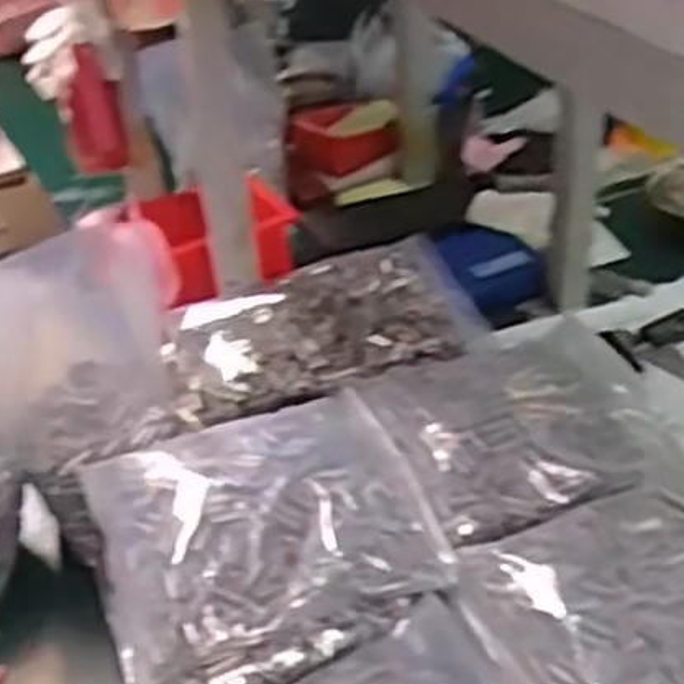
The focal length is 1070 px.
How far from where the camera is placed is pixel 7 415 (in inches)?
29.84

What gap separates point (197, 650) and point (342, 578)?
0.289ft

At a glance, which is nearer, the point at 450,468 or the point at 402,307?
the point at 450,468

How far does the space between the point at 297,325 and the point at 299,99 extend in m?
0.618

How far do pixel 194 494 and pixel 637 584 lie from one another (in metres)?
0.256

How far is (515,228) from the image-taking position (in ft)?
3.526

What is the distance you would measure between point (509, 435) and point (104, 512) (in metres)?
0.257

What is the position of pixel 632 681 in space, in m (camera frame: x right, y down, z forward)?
(0.140, 0.163, 0.516)

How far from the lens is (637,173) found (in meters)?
1.219

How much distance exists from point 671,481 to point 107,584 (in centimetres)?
36.0

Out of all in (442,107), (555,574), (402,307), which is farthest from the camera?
(442,107)

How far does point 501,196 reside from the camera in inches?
43.54

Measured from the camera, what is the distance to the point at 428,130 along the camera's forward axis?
124.6cm

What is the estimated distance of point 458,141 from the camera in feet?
4.096

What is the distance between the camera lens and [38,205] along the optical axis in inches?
42.59

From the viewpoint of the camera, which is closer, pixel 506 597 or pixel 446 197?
pixel 506 597

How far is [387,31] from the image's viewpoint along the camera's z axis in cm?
138.2

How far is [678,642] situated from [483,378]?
229 mm

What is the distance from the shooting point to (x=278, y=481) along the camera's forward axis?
639 mm

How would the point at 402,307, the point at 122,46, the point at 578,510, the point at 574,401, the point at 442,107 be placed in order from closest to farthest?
the point at 578,510
the point at 574,401
the point at 402,307
the point at 122,46
the point at 442,107

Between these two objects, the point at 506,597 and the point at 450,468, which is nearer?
the point at 506,597

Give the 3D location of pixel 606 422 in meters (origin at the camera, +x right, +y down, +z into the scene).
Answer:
(0.174, 0.053, 0.705)

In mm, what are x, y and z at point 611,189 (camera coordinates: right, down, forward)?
(306, -173, 1209)
